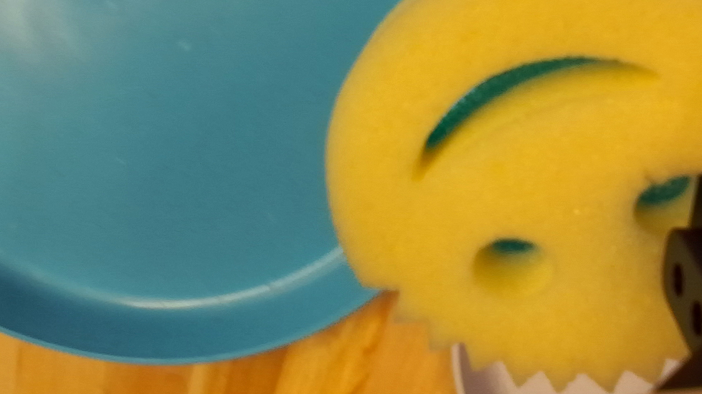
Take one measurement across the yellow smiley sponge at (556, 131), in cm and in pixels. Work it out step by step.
True span: about 7.2 cm
Endpoints: (381, 23), (687, 212)
Span in the image = sqrt((687 - 381)^2 + (212 - 23)^2) = 360 px
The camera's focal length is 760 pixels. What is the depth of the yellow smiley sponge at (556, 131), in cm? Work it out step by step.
Depth = focal length * true span / span in the image = 760 * 7.2 / 360 = 15.2 cm
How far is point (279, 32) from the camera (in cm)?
25.2
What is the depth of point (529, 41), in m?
0.132
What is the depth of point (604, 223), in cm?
15.1
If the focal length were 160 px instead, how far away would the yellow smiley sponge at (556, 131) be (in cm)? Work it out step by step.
Depth = focal length * true span / span in the image = 160 * 7.2 / 360 = 3.2 cm
